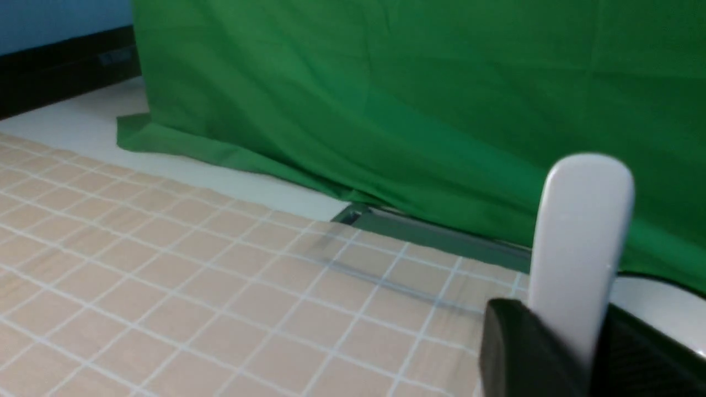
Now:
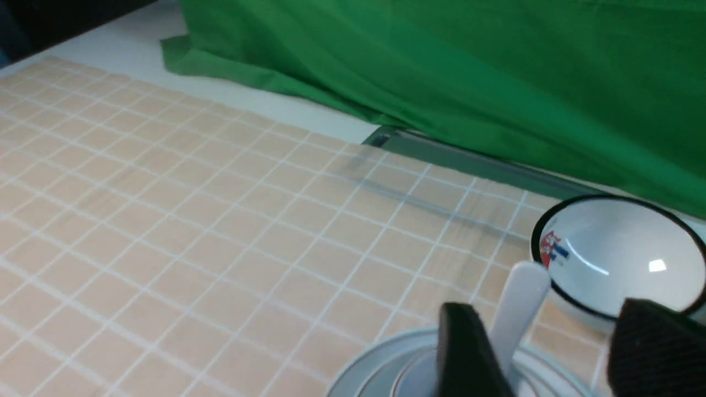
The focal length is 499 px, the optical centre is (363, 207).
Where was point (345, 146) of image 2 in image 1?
[311, 224]
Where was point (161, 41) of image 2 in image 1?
[118, 118]
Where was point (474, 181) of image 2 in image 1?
[459, 261]
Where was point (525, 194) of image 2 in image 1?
[518, 276]
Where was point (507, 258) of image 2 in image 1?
hidden
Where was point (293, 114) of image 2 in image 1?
[254, 191]
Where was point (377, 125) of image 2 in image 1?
[348, 203]
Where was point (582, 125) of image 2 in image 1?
hidden
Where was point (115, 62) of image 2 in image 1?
[62, 138]
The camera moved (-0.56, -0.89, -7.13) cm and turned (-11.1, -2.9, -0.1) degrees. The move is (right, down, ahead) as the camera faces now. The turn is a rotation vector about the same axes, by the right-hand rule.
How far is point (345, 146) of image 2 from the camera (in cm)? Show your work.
In image 1: (311, 224)
Lens distortion: small
With the camera's turn undone = (311, 224) rotated by (11.1, 2.9, 0.1) degrees = (336, 127)
Disparity in y = 127 - 146 = -19 px
Pixels from centre = 127 - 207 = -80 px
Depth = (focal length × move down - pixels from centre × move ahead) / disparity = (499 × (-0.89) - (-80) × (-7.13)) / (-19) = (-444.11 - 570.4) / (-19) = -1014.51 / (-19) = 53.4 cm
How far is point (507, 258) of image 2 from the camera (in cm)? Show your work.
In image 1: hidden, so can't triangulate
Depth ≈ 41.0 cm
